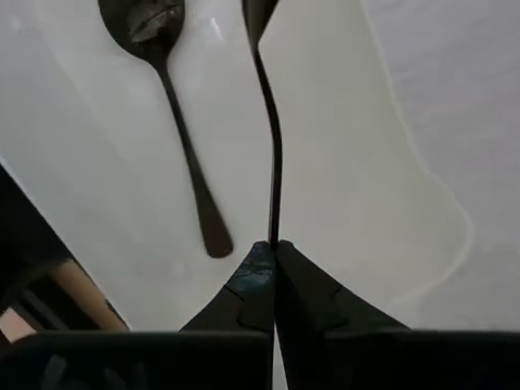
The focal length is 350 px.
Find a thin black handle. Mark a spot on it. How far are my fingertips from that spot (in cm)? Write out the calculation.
Where the fingertips would meet: at (265, 259), depth ≈ 11.0 cm
Thin black handle: at (219, 244), depth ≈ 21.7 cm
Forward = object depth - fingertip depth = 21.7 - 11.0 = 10.7 cm
Right of the fingertips ≈ -1.8 cm
Down from the fingertips ≈ 0.9 cm
Distance = sqrt(forward^2 + right^2 + down^2) = sqrt(10.7^2 + (-1.8)^2 + 0.9^2) = 10.9 cm
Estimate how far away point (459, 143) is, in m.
0.205
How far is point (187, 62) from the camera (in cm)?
17.6
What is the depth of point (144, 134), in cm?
19.1
